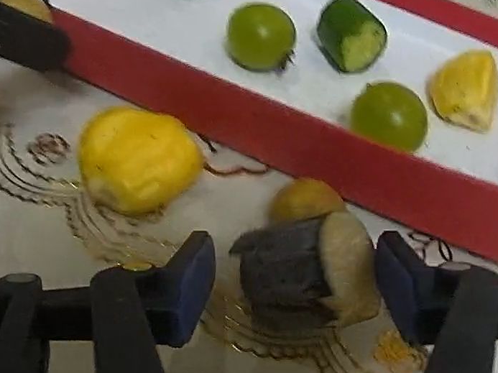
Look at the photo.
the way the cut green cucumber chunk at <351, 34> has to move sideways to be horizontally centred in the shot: left.
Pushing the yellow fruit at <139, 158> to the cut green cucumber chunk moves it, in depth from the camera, farther
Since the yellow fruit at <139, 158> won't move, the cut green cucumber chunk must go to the left in the image to meet it.
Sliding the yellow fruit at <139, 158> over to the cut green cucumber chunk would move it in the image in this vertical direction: up.
